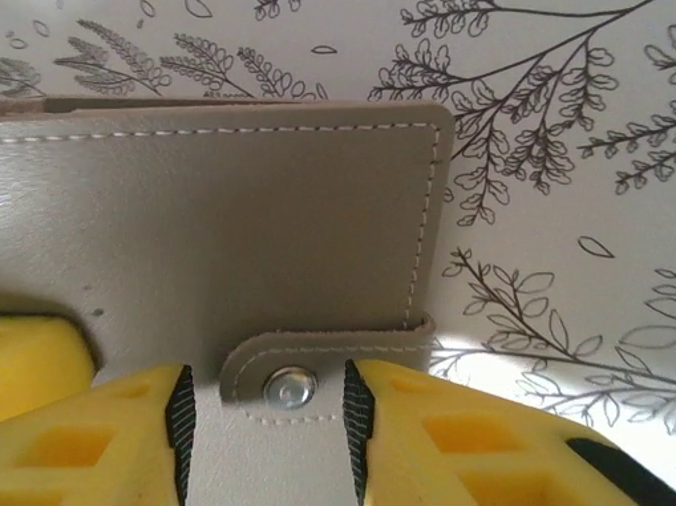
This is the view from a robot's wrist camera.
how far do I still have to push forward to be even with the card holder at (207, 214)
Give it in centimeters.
0.5 cm
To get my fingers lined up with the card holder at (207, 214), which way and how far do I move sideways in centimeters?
Left: 1.0 cm
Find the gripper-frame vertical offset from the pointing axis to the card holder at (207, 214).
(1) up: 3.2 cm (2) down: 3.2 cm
1
